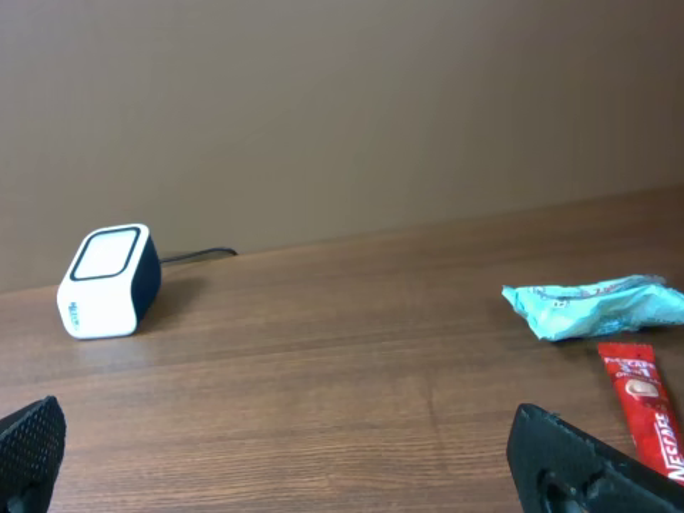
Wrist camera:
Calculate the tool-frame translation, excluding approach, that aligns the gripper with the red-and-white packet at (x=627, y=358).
right by 24.4cm and down by 13.3cm

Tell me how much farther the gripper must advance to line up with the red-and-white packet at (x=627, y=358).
approx. 19.9cm

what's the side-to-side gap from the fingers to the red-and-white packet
right by 24.4cm

